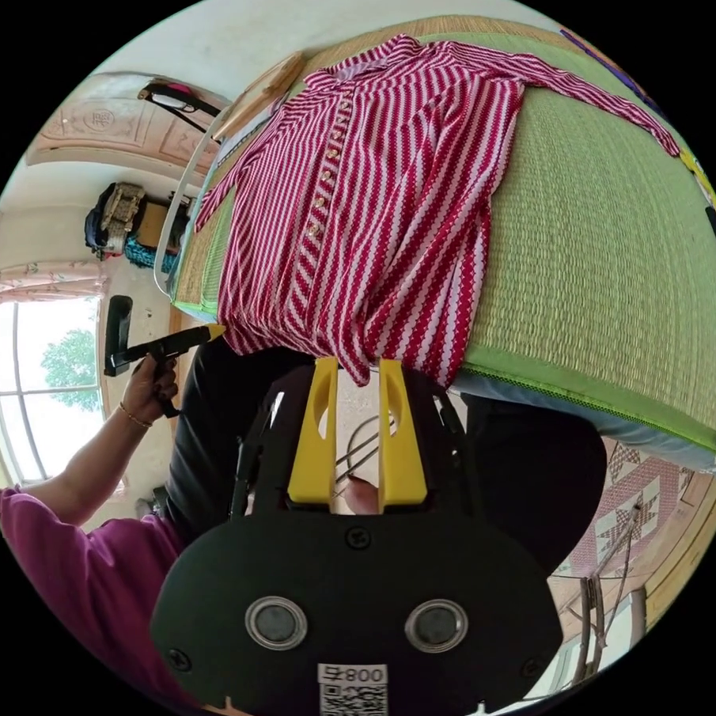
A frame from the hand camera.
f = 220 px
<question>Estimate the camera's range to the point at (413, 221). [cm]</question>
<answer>16.3 cm</answer>
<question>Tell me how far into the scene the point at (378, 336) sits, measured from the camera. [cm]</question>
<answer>16.7 cm</answer>
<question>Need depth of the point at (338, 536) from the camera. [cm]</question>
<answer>4.3 cm</answer>
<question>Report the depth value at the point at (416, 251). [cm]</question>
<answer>16.6 cm</answer>
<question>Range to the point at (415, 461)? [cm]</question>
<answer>6.8 cm</answer>
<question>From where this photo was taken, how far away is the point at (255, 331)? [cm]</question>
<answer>32.9 cm</answer>
